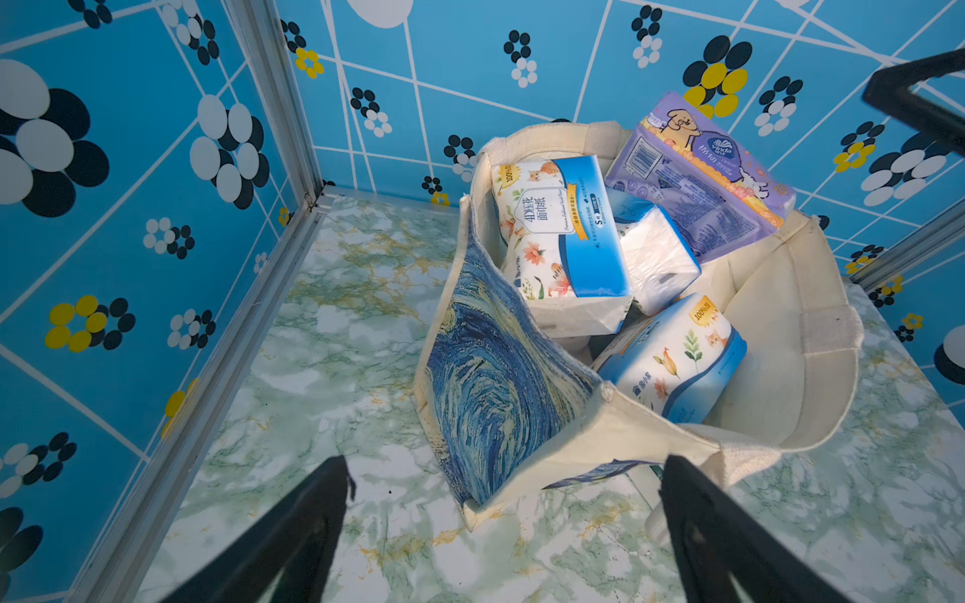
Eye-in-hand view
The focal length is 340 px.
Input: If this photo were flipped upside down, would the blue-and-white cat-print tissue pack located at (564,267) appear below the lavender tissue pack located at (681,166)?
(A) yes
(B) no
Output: B
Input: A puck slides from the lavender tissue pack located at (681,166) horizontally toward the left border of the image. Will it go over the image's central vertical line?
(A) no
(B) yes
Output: B
